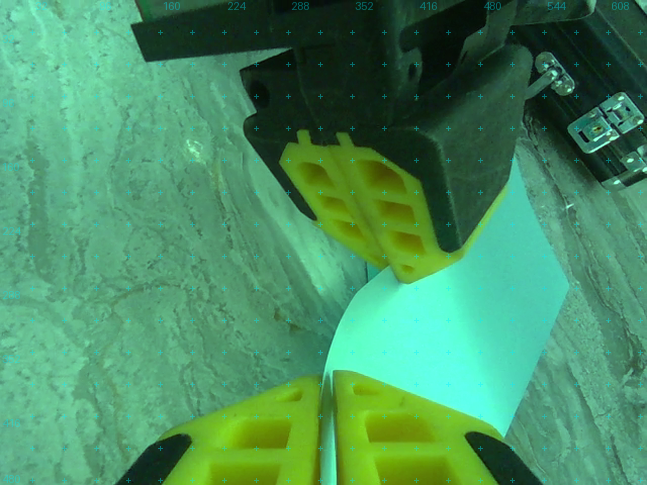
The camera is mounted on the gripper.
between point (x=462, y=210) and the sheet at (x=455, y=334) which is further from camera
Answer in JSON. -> {"estimate": "sheet at (x=455, y=334)"}
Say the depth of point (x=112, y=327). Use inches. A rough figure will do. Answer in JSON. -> {"estimate_in": 4}
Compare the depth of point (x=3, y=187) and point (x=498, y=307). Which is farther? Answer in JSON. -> {"estimate": "point (x=498, y=307)"}
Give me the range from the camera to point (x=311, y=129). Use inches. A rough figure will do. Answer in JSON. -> {"estimate_in": 3}
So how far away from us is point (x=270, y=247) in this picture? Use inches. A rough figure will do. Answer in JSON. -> {"estimate_in": 6}
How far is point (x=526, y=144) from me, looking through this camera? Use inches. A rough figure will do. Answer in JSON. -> {"estimate_in": 12}
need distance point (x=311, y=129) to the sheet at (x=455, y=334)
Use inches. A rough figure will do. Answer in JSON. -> {"estimate_in": 4}
